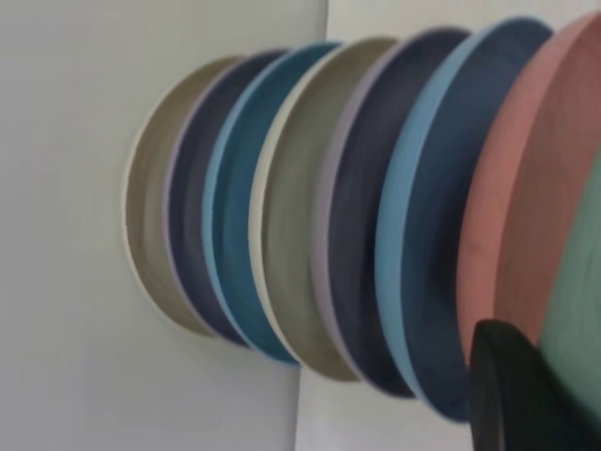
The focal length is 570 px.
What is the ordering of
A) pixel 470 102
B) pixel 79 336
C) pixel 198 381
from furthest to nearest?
pixel 198 381, pixel 79 336, pixel 470 102

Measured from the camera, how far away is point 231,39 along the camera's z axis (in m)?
0.383

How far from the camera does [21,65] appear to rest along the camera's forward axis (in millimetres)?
294

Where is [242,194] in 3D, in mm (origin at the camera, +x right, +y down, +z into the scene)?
(-31, -18, 281)

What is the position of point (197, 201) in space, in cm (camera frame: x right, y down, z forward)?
(-5.7, -1.6, 30.1)

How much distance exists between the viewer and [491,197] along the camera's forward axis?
201 millimetres

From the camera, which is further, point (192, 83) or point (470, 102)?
point (192, 83)

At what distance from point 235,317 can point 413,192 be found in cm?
12.6

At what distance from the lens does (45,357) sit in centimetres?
32.1

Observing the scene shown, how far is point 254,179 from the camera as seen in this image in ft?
0.883

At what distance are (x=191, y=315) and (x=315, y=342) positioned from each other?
103mm

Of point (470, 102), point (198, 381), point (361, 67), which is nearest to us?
point (470, 102)

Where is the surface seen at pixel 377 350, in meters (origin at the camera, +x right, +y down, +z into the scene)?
(0.032, 0.055, 0.267)

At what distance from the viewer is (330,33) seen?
0.456 m

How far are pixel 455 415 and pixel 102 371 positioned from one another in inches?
8.14

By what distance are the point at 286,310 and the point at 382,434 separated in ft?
0.699

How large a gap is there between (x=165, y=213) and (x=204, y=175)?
2.9cm

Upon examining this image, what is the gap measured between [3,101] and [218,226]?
12.5cm

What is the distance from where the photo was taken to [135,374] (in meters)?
0.362

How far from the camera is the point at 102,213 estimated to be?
32.9 centimetres

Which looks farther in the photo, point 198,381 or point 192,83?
point 198,381

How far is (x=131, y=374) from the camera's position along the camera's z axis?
360 millimetres

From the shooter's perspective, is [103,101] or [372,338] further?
[103,101]
